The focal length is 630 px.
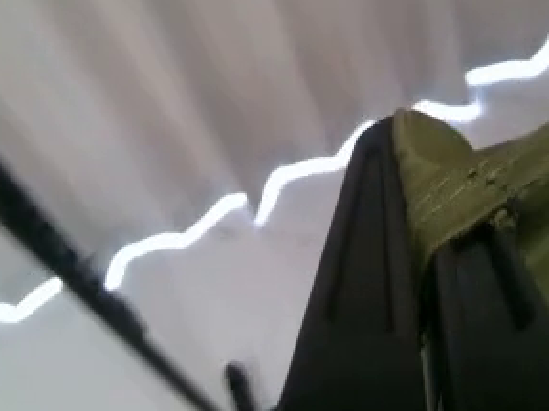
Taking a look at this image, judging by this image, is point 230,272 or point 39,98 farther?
point 230,272

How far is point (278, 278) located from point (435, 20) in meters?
0.688

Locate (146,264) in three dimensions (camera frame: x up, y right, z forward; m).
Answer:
(-0.140, -0.304, 1.569)

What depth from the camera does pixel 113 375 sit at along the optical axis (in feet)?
4.536

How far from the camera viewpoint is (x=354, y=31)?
4.429 ft

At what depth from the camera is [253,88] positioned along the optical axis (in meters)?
1.388

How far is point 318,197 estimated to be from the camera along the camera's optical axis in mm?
1531

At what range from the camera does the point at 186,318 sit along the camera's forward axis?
1.423 meters

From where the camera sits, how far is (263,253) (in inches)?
57.93

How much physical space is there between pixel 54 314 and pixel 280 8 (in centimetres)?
88.7

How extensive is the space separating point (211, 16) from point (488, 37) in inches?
27.65

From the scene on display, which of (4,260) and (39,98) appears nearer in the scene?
(39,98)

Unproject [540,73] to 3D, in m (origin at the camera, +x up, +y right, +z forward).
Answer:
(0.348, 0.701, 1.555)

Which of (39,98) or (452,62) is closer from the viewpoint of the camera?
(39,98)

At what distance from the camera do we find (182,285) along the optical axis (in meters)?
1.486

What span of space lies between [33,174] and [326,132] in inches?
25.69

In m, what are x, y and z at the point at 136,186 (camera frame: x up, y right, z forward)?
(0.047, -0.308, 1.463)

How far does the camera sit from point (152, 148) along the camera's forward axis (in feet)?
4.616

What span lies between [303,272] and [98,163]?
50.1 cm

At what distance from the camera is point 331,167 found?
1.562 m

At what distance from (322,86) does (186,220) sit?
1.548ft
